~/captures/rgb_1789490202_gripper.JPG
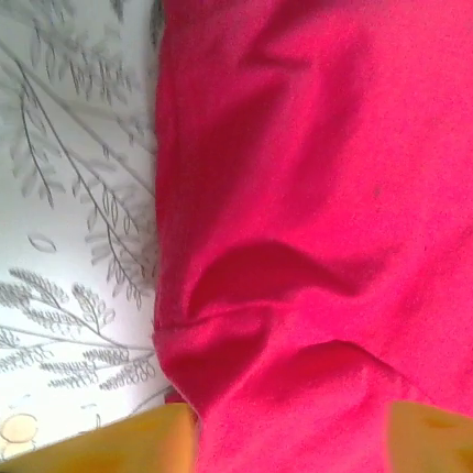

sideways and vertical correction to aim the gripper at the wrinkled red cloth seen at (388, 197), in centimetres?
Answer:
Right: 4.6 cm, then up: 1.5 cm.
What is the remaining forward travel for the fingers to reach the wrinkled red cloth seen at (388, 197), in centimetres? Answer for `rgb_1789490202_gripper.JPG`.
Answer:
~11.7 cm.
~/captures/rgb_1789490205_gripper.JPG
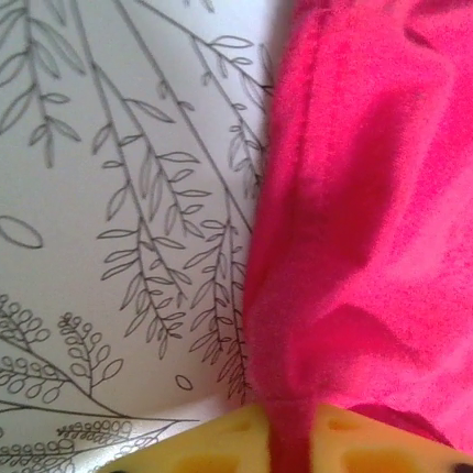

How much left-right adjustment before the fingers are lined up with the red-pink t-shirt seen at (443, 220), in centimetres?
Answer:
Right: 5.0 cm.
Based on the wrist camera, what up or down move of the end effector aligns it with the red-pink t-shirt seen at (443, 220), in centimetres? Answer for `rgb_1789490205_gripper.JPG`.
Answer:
Up: 2.5 cm.
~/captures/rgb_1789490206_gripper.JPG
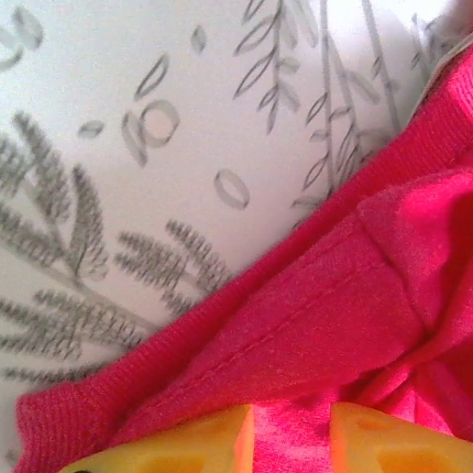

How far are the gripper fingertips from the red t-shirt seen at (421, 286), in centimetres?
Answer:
~4.1 cm.
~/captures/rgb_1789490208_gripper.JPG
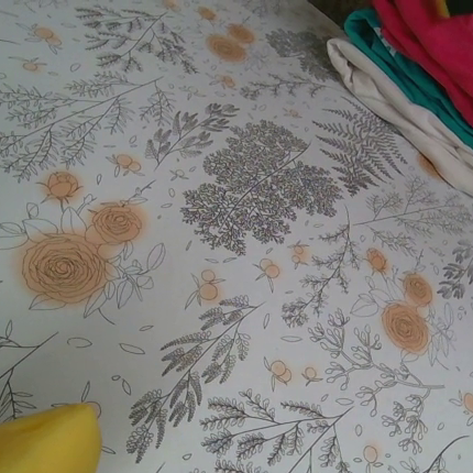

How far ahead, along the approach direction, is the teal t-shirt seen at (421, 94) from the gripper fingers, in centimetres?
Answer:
~39.3 cm.
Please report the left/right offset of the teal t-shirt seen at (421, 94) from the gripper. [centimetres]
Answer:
Right: 13.8 cm.
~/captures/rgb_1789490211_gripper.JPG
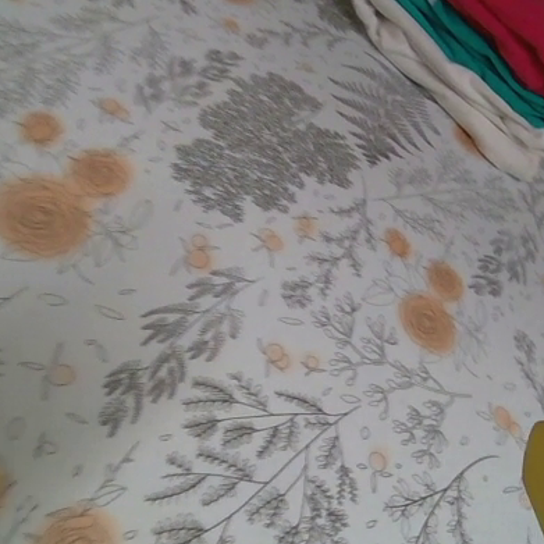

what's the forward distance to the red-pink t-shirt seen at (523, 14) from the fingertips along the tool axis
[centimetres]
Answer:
~37.2 cm.
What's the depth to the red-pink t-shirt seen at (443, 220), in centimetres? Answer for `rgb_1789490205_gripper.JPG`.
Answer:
~13.7 cm.
